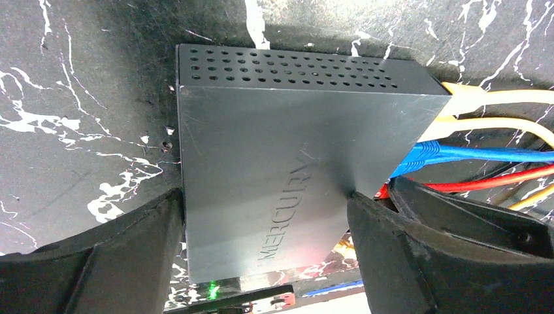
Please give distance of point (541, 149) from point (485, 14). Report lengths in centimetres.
14.2

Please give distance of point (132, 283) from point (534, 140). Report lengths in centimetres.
24.8

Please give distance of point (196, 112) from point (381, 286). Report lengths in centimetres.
8.8

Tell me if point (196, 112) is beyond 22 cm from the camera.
No

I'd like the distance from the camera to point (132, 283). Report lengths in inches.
3.4

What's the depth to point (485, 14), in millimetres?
110

